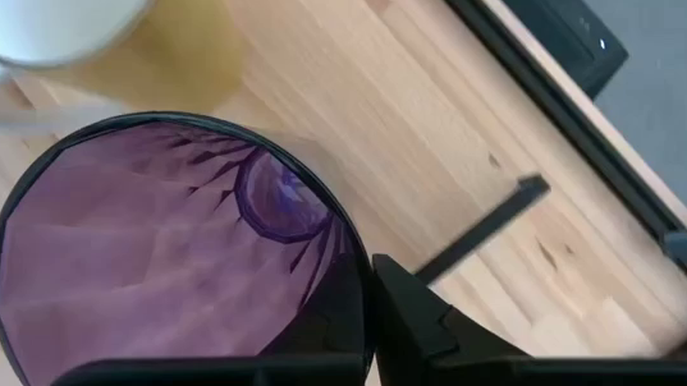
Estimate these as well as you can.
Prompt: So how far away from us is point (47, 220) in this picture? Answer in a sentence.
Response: From the lens, point (47, 220) is about 12.1 centimetres away.

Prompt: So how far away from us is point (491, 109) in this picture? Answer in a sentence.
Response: From the lens, point (491, 109) is about 41.0 centimetres away.

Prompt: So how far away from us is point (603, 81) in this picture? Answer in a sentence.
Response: From the lens, point (603, 81) is about 72.1 centimetres away.

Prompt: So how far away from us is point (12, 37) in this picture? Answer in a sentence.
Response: From the lens, point (12, 37) is about 15.3 centimetres away.

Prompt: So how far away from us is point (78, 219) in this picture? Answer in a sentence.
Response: From the lens, point (78, 219) is about 12.7 centimetres away.

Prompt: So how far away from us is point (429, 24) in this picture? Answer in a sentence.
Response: From the lens, point (429, 24) is about 41.8 centimetres away.

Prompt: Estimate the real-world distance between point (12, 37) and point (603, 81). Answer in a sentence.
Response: The 3D distance between point (12, 37) and point (603, 81) comes to 81.6 centimetres.

